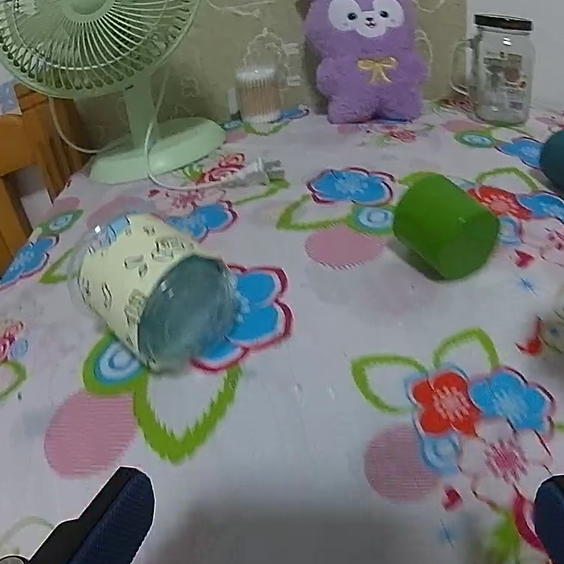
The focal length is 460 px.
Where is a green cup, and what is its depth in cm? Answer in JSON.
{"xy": [441, 224], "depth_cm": 24.8}
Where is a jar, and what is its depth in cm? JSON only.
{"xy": [500, 49], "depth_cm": 44.0}
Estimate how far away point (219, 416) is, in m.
0.210
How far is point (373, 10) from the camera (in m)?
0.446
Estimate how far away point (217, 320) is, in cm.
23.7
